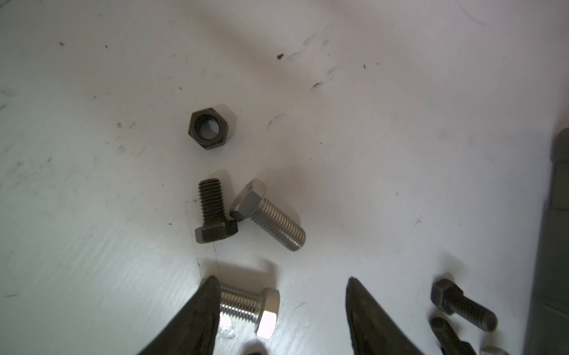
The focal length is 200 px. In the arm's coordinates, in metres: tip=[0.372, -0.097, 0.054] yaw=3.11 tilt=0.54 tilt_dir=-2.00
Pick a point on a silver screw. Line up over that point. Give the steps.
Silver screw: pixel (250, 307)
Where the gripper would land: (267, 257)
Gap right in the image ≈ -0.013 m
Gap up in the image ≈ -0.021 m
Image right, in the arm's axes = (cos(yaw), sin(yaw)) = (cos(3.11), sin(3.11)) = (-1.000, 0.032)
Image up, in the arm's axes = (-sin(yaw), cos(yaw)) = (-0.032, -1.000)
Move = gap right × image right + gap up × image up = -0.013 × (-1.000, 0.032) + (-0.021) × (-0.032, -1.000) = (0.014, 0.021) m
Goal = tip + move = (0.372, -0.097) + (0.014, 0.021) = (0.386, -0.076) m
Length of the move = √(0.014² + 0.021²) = 0.025 m
Lined up to begin with (within 0.02 m)? 0.025 ≥ 0.02, so no
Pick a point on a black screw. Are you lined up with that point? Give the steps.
Black screw: pixel (214, 215)
Where the gripper would land: (267, 257)
Gap right in the image ≈ -0.034 m
Gap up in the image ≈ 0.031 m
Image right, in the arm's axes = (cos(yaw), sin(yaw)) = (cos(3.11), sin(3.11)) = (-1.000, 0.032)
Image up, in the arm's axes = (-sin(yaw), cos(yaw)) = (-0.032, -1.000)
Move = gap right × image right + gap up × image up = -0.034 × (-1.000, 0.032) + 0.031 × (-0.032, -1.000) = (0.033, -0.032) m
Goal = tip + move = (0.372, -0.097) + (0.033, -0.032) = (0.405, -0.129) m
Length of the move = √(0.033² + (-0.032)²) = 0.046 m
Lined up (within 0.02 m)? 0.046 ≥ 0.02, so no
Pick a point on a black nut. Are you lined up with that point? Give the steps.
Black nut: pixel (209, 129)
Where the gripper would land: (267, 257)
Gap right in the image ≈ -0.039 m
Gap up in the image ≈ 0.081 m
Image right, in the arm's axes = (cos(yaw), sin(yaw)) = (cos(3.11), sin(3.11)) = (-1.000, 0.032)
Image up, in the arm's axes = (-sin(yaw), cos(yaw)) = (-0.032, -1.000)
Move = gap right × image right + gap up × image up = -0.039 × (-1.000, 0.032) + 0.081 × (-0.032, -1.000) = (0.036, -0.082) m
Goal = tip + move = (0.372, -0.097) + (0.036, -0.082) = (0.408, -0.179) m
Length of the move = √(0.036² + (-0.082)²) = 0.090 m
Lined up (within 0.02 m)? 0.090 ≥ 0.02, so no
